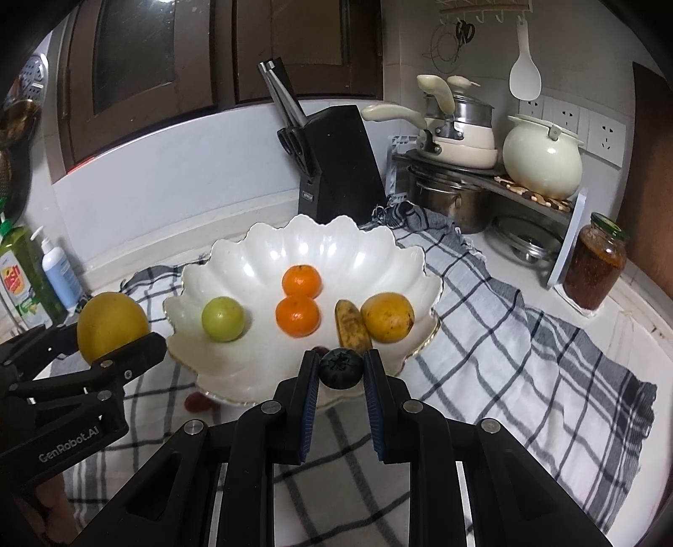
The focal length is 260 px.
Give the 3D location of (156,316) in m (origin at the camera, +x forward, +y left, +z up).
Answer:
(0.307, 0.266, -0.039)

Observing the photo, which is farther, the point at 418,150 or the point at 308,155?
the point at 418,150

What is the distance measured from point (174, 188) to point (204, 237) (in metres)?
0.118

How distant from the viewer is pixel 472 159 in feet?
1.271

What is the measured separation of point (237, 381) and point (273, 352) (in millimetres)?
51

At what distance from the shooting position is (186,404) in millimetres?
199

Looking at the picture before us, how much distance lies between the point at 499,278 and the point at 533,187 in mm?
171

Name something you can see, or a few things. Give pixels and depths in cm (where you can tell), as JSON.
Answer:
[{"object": "banana", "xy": [351, 332], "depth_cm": 24.2}, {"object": "knife block", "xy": [336, 168], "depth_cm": 40.0}, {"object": "jar", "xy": [595, 269]}, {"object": "checked cloth", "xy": [504, 336], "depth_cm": 26.4}, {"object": "dark blueberry", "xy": [340, 368], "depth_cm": 11.5}, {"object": "yellow mango", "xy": [388, 316], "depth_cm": 23.1}]

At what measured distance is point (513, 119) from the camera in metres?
0.297

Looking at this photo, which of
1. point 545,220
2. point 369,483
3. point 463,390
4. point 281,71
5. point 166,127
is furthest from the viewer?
point 545,220

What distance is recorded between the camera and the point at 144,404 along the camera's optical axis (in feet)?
0.659

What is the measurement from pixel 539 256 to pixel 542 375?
217mm

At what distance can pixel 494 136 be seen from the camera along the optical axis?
0.439 meters

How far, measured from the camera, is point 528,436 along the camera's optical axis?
6.52 inches

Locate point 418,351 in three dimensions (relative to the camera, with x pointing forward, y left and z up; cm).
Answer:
(18.7, -6.0, -4.7)

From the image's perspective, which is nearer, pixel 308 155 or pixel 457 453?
pixel 457 453

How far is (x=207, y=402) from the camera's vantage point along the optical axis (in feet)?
0.671

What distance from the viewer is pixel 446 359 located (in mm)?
250
